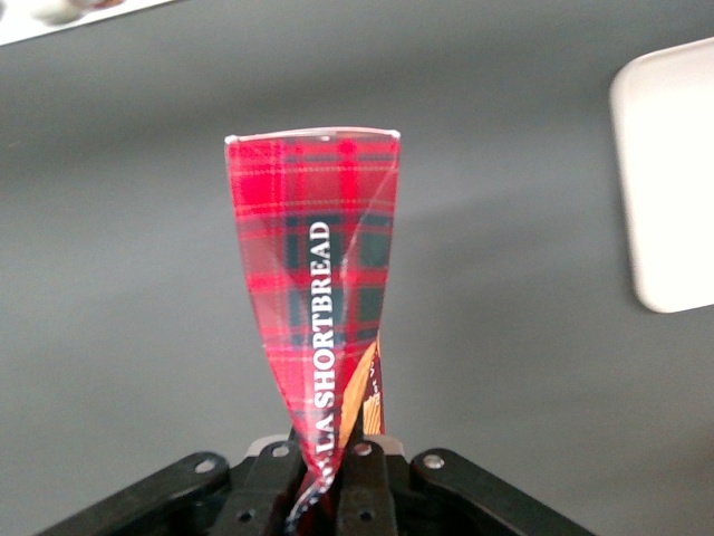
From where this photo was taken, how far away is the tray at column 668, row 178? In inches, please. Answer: It's about 17.4 inches away.
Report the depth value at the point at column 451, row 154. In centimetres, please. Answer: That's 44.5 centimetres.
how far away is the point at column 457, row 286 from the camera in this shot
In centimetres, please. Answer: The point at column 457, row 286 sits about 46.9 centimetres away.
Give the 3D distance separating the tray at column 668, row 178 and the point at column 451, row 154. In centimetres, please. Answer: I get 22.5 centimetres.
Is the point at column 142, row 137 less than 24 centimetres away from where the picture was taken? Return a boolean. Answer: False
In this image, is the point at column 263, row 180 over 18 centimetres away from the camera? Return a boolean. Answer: False
